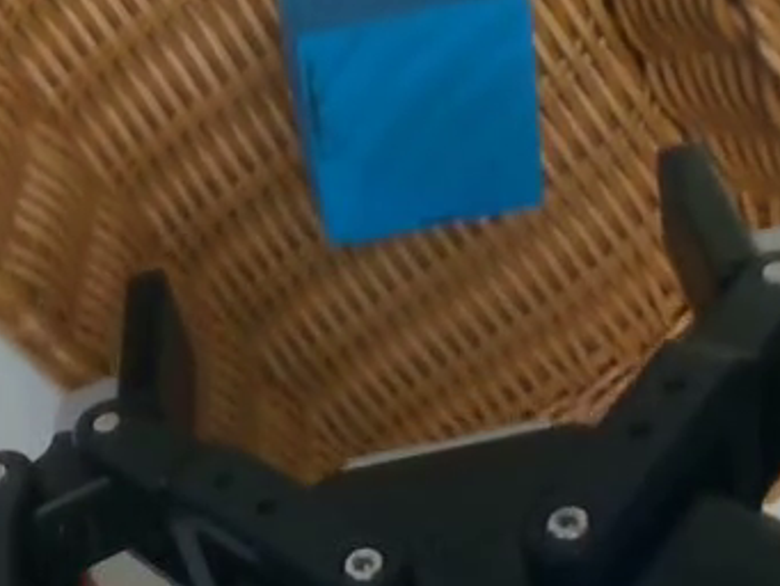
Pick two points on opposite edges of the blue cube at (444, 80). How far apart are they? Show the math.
Physical size ≈ 5.2 cm
Endpoints: (295, 111), (533, 63)
Apparent size = √((533 − 295)² + (111 − 63)²) = 243 px
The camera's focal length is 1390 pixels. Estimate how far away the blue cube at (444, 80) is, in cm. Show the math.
Distance from the camera = focal length × physical size / apparent size = 1390 × 5.2 / 243 = 29.7 cm
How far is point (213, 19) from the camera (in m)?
0.342
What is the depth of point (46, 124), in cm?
35.2
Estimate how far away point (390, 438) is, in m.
0.415
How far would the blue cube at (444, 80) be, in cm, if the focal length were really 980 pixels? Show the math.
Distance from the camera = focal length × physical size / apparent size = 980 × 5.2 / 243 = 21.0 cm
